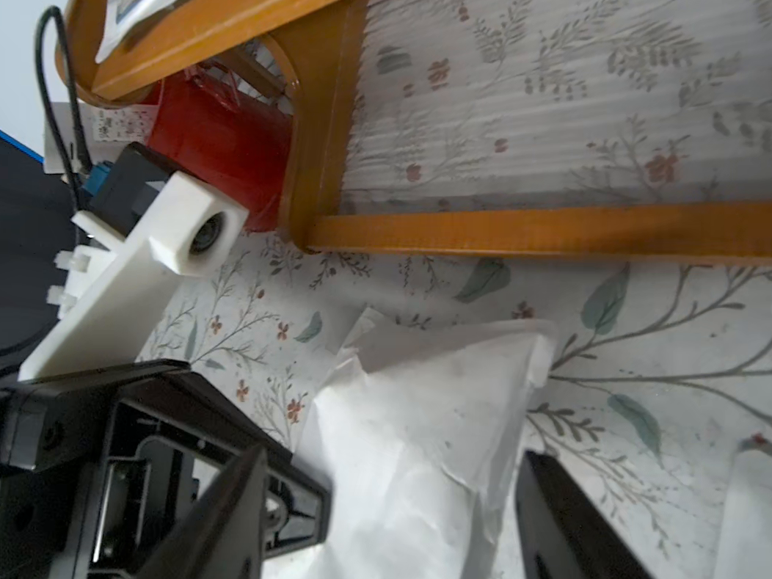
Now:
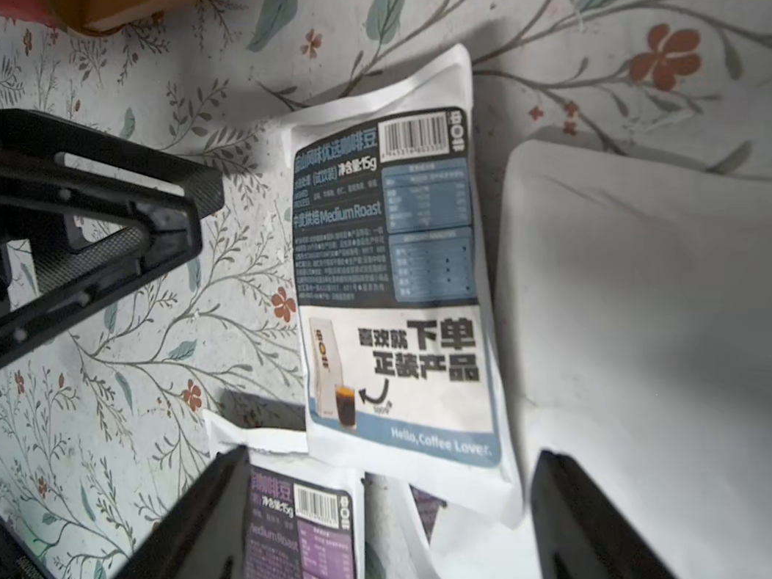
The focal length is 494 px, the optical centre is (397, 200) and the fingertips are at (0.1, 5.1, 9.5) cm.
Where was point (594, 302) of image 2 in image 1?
out of view
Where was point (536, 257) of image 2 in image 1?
[768, 564]
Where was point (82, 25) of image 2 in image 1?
[304, 245]
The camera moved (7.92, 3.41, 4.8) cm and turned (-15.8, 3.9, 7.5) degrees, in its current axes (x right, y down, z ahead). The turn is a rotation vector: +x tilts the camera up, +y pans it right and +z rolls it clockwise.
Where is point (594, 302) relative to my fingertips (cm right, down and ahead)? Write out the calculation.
Match in image 1: out of view, so can't triangulate
Depth ≈ 13.7 cm
Right of the camera = (x - centre x) × depth / focal length = (594 - 397) × 13.7 / 494 = 5.5 cm
Down from the camera = (y - centre y) × depth / focal length = (302 - 200) × 13.7 / 494 = 2.8 cm
From the fingertips = (right, down, depth) - fingertips = (5.5, 2.8, 13.7) - (0.1, 5.1, 9.5) = (5.4, -2.3, 4.2) cm
Would the fingertips close on that exact spot? no
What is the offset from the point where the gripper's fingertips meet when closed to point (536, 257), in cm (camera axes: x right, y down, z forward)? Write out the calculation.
Match in image 1: (768, 564)
Lens distortion: small
Without the rotation = (768, 564) rotated by (15.8, -3.9, -7.5) degrees = (704, 337)
Disparity in x = 704 - 536 = 168 px
Pixels from centre = 704 - 397 = 307 px
Depth = (focal length × move right - pixels from centre × move ahead) / disparity = (494 × 7.92 - 307 × 4.8) / 168 = (3912.48 - 1473.6) / 168 = 2438.88 / 168 = 14.5 cm
Right of the camera = (x - centre x) × depth / focal length = (536 - 397) × 14.5 / 494 = 4.1 cm
Down from the camera = (y - centre y) × depth / focal length = (257 - 200) × 14.5 / 494 = 1.7 cm
From the fingertips = (right, down, depth) - fingertips = (4.1, 1.7, 14.5) - (0.1, 5.1, 9.5) = (4.0, -3.4, 5.0) cm
Would the fingertips close on that exact spot? no
